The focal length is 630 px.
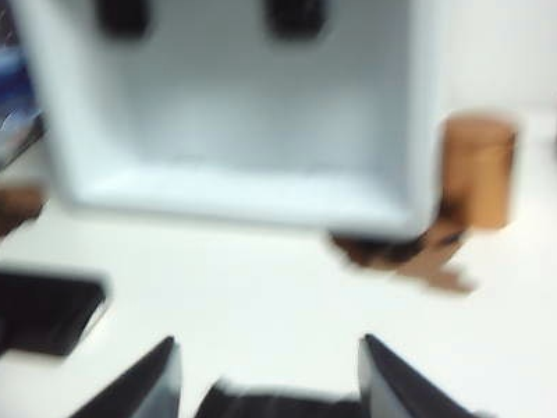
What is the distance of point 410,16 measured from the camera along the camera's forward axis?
1.045 ft

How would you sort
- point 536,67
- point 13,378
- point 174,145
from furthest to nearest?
point 536,67 → point 174,145 → point 13,378

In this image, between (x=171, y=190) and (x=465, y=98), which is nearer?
(x=171, y=190)

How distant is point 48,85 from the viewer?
387 millimetres

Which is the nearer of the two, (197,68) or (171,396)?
(171,396)

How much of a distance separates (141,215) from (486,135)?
22.4cm

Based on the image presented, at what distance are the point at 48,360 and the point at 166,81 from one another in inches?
7.69

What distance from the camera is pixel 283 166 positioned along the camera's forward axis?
434 millimetres

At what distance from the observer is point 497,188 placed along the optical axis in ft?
1.230

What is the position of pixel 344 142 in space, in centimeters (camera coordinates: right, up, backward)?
(4.3, 4.3, -41.0)

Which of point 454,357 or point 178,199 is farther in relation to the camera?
point 178,199

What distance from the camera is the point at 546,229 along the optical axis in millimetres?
386

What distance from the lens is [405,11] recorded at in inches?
12.70

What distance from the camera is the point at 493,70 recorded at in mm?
557

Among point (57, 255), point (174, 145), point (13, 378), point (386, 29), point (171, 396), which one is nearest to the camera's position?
point (171, 396)

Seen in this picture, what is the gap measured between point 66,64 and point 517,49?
0.373m

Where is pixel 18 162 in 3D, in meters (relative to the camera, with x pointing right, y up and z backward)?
(-0.220, 0.040, -0.531)

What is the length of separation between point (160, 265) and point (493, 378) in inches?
7.57

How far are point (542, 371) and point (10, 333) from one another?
0.244 meters

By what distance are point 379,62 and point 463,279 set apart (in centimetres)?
13.1

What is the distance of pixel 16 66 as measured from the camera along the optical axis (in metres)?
0.597

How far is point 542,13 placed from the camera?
52.5 cm

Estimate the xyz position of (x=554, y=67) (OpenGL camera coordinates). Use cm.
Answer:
(23.5, 12.0, -54.5)
